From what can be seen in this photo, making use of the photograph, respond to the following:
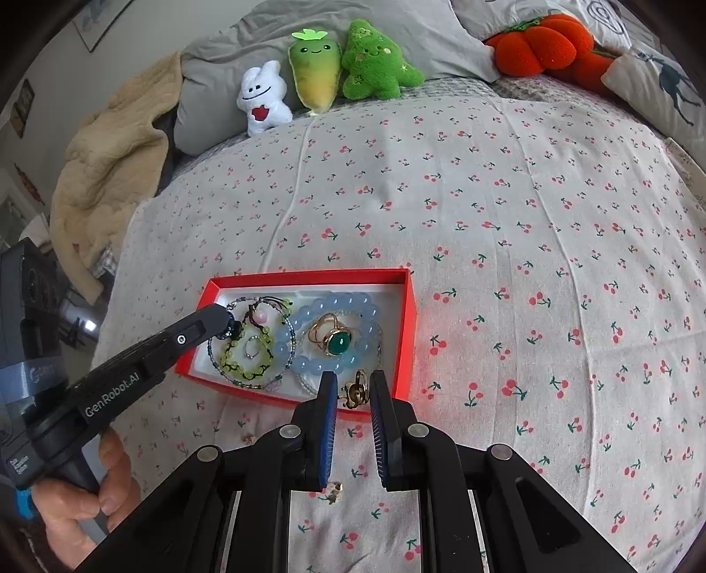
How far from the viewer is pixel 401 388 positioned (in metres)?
0.145

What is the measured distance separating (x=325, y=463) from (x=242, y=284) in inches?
7.43

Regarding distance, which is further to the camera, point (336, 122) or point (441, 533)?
point (336, 122)

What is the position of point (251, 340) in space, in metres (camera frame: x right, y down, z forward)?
(-0.081, 0.024, 0.202)

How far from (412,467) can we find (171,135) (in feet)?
3.209

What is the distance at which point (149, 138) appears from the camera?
1.639ft

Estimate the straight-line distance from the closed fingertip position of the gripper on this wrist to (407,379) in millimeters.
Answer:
53

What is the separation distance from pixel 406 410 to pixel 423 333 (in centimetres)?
12.0

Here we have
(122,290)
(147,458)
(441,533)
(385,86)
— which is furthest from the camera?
(122,290)

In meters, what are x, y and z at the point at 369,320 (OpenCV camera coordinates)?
(0.009, 0.007, 0.173)

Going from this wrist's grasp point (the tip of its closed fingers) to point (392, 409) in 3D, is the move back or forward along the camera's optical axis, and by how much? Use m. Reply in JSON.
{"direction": "back", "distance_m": 0.043}

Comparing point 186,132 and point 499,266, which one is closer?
point 499,266

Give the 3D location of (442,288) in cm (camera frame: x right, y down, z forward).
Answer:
(7.1, -1.8, 21.1)

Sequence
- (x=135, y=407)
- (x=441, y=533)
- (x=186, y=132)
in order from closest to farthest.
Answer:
(x=441, y=533) < (x=135, y=407) < (x=186, y=132)

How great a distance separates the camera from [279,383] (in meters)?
0.176

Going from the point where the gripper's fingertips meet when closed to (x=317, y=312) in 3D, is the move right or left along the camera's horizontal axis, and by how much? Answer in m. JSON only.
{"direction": "left", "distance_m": 0.027}

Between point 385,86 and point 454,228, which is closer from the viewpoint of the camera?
point 454,228

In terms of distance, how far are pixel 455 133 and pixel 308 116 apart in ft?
1.125

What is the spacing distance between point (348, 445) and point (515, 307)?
0.526 ft

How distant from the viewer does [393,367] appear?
158 millimetres

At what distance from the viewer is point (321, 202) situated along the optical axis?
304 mm

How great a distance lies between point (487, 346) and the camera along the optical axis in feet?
0.585

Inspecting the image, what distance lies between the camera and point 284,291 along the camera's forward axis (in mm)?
206

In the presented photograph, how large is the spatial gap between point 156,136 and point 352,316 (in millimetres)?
851

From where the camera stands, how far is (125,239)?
0.532 metres

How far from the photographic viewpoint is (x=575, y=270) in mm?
175

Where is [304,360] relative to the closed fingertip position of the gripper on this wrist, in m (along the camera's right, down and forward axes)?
(-0.033, -0.004, 0.043)
